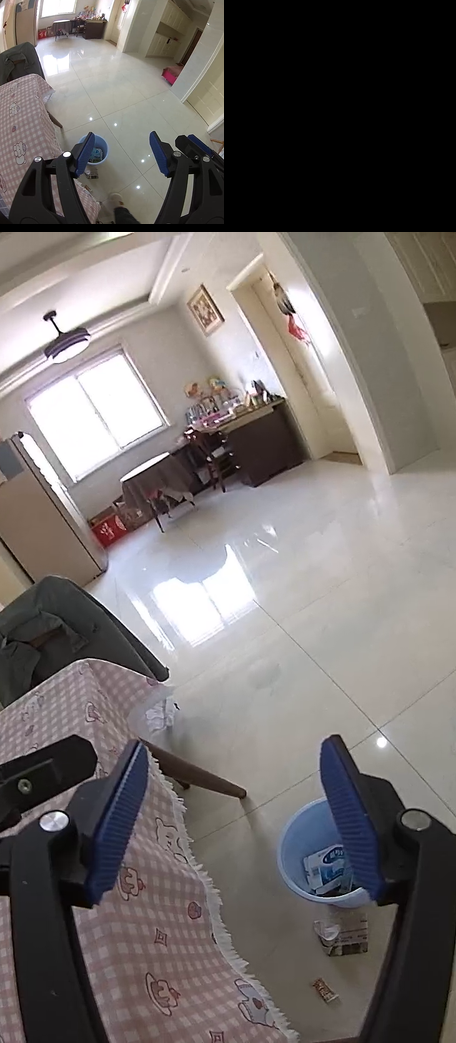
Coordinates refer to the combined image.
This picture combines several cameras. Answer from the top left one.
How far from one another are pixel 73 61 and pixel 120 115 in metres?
1.54

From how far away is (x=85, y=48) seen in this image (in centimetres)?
247.1

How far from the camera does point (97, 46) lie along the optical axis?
8.630 feet

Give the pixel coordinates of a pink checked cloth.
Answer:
(18,124)

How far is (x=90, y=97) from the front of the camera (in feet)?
4.61

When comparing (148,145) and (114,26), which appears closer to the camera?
(148,145)

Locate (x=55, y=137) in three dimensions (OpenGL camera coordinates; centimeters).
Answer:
(-29.1, -13.3, -47.9)

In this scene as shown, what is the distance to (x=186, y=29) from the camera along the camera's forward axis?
245.0 centimetres

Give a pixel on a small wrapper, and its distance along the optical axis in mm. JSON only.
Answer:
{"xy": [88, 188], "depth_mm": 754}

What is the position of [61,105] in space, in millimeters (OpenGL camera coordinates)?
(-646, 77, -1241)

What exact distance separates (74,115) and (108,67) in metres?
1.23

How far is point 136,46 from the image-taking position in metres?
2.74

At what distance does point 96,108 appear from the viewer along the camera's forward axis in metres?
1.32

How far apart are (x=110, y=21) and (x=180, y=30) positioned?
2.62 metres

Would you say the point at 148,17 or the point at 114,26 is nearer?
the point at 148,17

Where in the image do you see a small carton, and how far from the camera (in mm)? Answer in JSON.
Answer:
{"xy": [91, 174], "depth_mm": 826}

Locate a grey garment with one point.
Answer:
(19,60)

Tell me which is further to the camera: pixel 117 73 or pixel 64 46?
pixel 64 46

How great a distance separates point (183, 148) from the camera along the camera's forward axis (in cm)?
10.5

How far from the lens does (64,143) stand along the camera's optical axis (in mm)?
971

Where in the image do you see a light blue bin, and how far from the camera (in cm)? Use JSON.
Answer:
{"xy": [101, 152], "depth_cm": 87.9}

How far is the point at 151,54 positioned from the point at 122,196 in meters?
3.53
